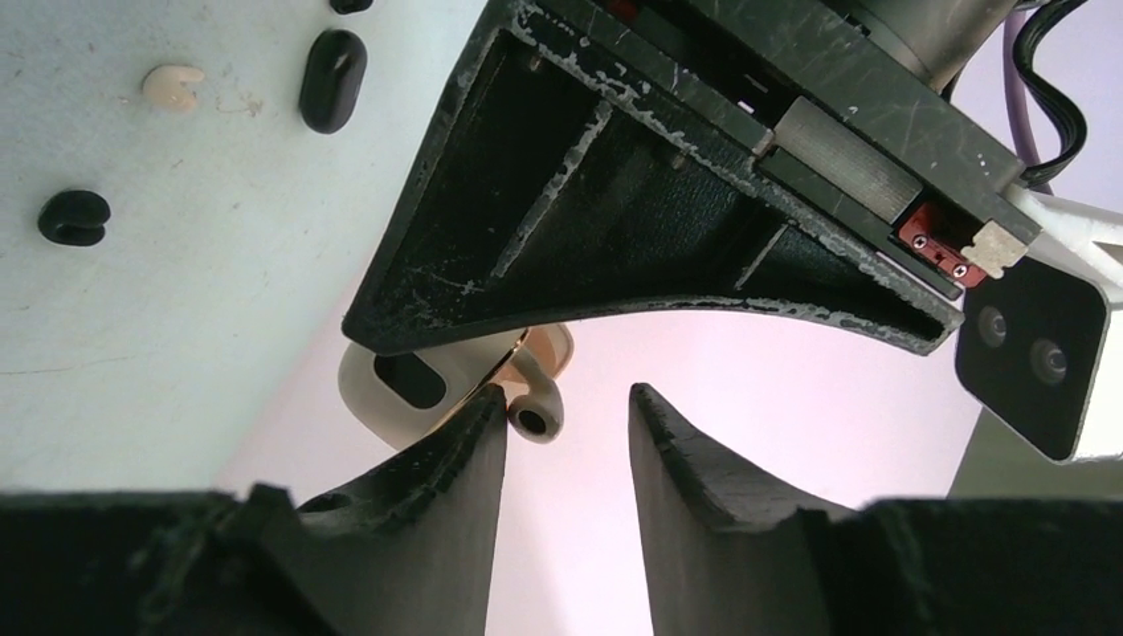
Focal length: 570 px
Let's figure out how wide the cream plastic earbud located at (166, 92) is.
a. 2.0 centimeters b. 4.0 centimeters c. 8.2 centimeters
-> a
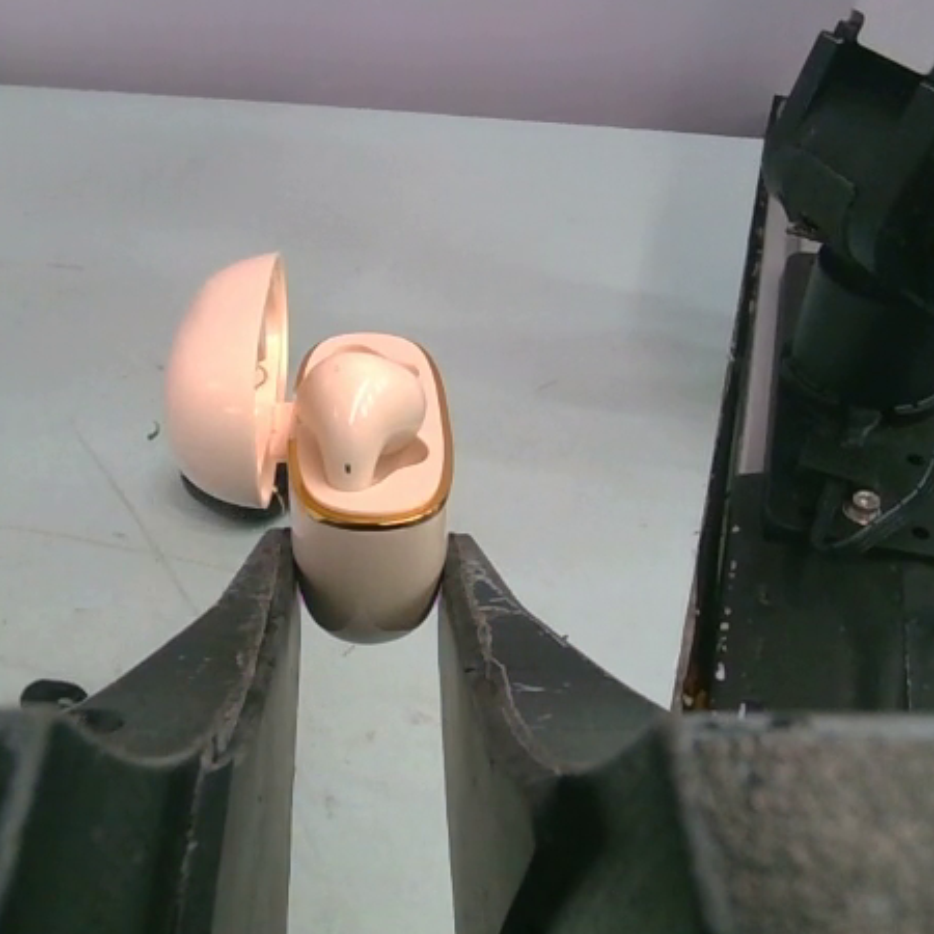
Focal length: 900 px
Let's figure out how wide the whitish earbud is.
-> 1.6 centimeters
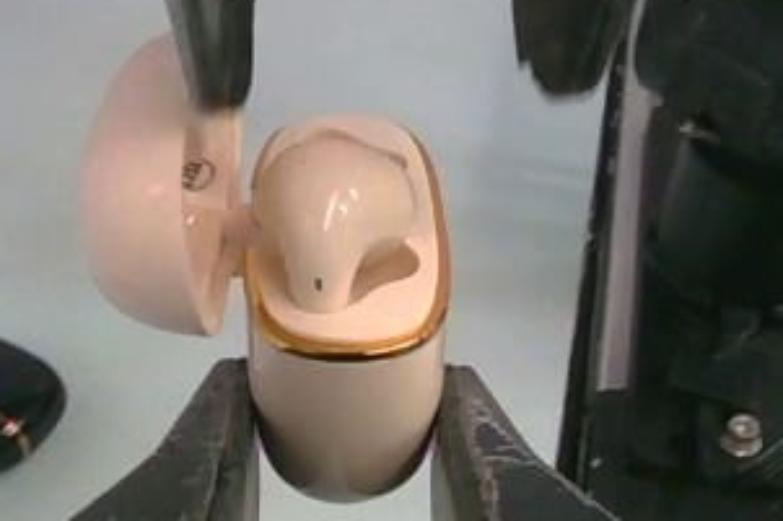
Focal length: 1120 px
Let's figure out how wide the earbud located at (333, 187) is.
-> 1.7 centimeters
